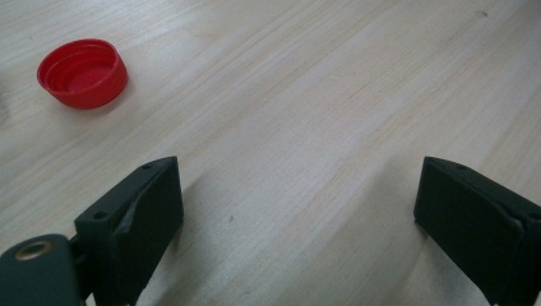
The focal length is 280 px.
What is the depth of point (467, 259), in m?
0.073
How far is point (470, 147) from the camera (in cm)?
12.0
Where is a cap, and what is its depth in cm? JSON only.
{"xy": [82, 72], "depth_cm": 13.5}
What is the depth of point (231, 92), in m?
0.132
